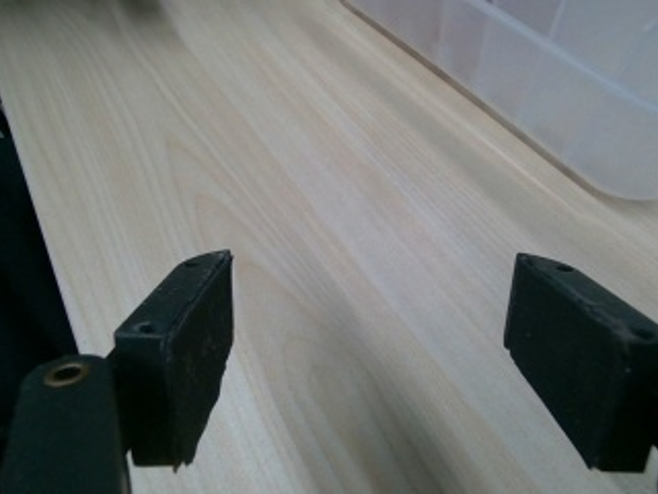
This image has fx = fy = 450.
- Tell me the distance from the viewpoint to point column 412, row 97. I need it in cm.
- roughly 21.1 centimeters
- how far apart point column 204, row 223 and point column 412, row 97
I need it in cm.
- roughly 11.2 centimeters
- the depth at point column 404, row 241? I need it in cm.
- roughly 17.2 centimeters
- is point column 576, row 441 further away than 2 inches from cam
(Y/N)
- Y
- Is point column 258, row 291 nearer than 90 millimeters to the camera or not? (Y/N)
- N
